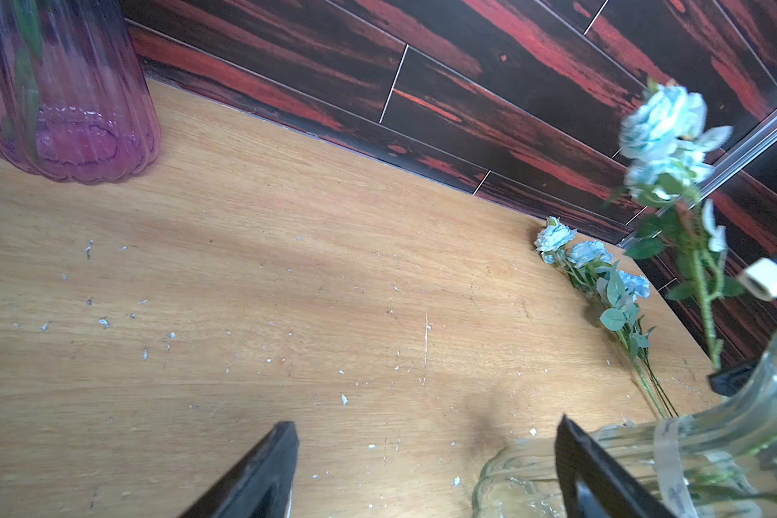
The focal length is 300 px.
- Calculate the end-effector-frame translation, excluding approach, that aligns the gripper with the vase @ 714,474. Measure in centimeters.
- Right 12.0 cm and down 3.7 cm.
- What's the along-axis gap between the gripper tips and the vase @ 714,474 in centimeters?
- 0.9 cm.
